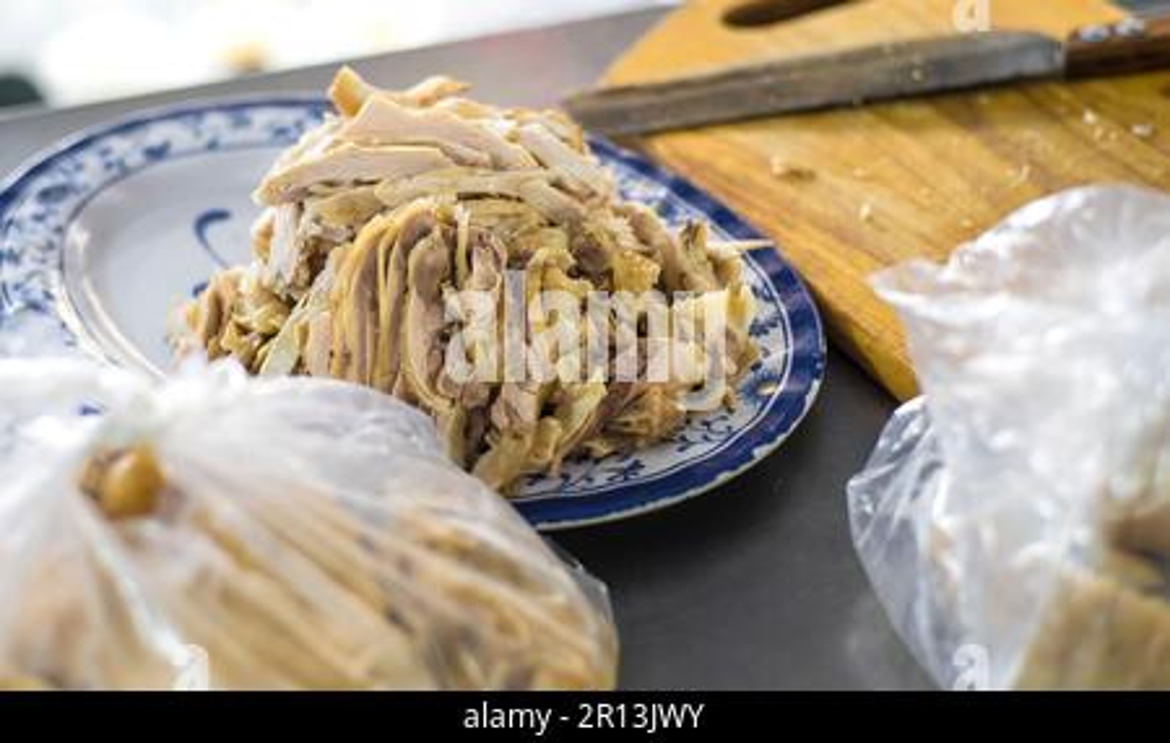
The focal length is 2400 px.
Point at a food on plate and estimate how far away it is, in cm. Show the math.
Position in the image: (458, 240)
Endpoints: (256, 224), (755, 359)
Size in the image = sqrt((755 - 256)^2 + (359 - 224)^2) = 517 px
Actual size ≈ 19.0 cm
Depth = focal length * actual size / size in the image = 2400 * 19.0 / 517 = 88.2 cm
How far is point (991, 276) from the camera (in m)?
0.795
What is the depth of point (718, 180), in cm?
107.5
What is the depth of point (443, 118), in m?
0.896
